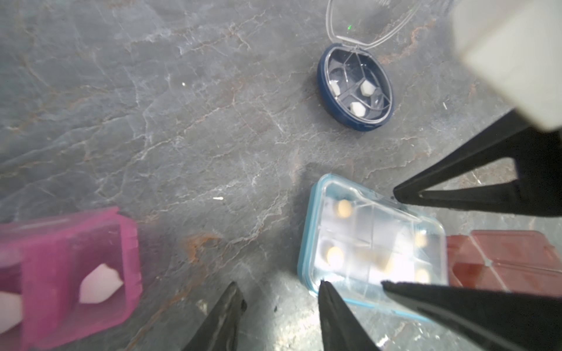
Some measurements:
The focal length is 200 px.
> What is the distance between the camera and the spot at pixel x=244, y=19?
Close to 154 millimetres.
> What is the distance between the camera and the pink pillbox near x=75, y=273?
Close to 84 millimetres.
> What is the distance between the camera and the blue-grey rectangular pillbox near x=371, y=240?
Close to 138 millimetres.
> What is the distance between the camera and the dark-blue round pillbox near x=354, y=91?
Close to 171 millimetres.
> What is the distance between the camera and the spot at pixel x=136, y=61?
Close to 117 millimetres.
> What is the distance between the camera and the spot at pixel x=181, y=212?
Close to 108 millimetres.
